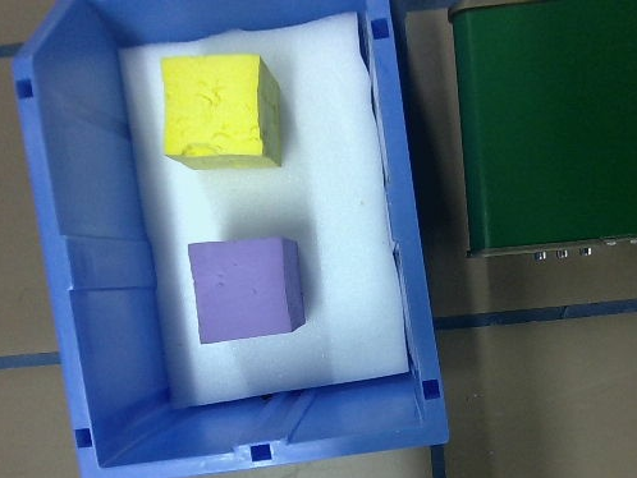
(1) Would cropping away the right half of this picture keep the yellow foam block near 221,96 in view?
Solution: yes
(2) Suppose a toy car drives from the yellow foam block near 221,96 straight to the photo's left side. Does it have to cross the middle of the photo?
Solution: no
